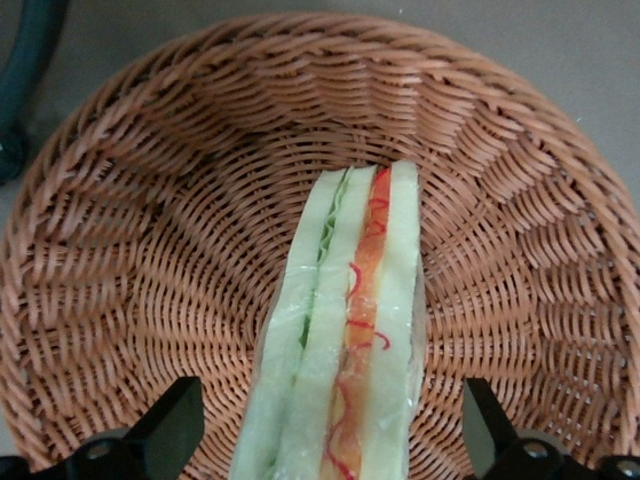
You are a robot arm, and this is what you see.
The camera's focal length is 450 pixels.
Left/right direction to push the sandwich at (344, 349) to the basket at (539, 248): right.
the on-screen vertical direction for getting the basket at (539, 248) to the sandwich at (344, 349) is down
